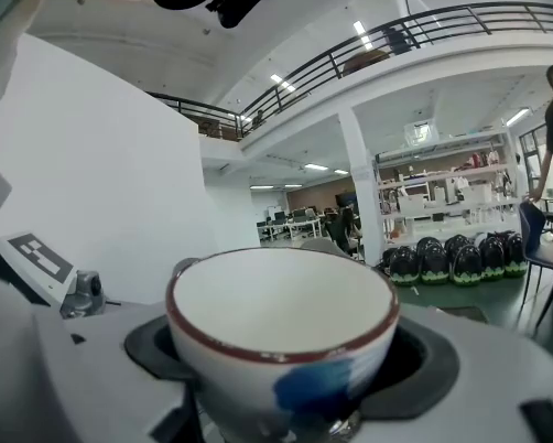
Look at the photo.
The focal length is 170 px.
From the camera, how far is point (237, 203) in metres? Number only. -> 5.1
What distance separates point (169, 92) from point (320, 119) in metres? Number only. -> 5.8
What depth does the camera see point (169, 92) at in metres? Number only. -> 4.4
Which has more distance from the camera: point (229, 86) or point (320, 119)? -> point (229, 86)
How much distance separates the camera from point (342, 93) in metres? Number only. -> 2.0
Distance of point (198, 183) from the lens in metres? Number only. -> 1.4
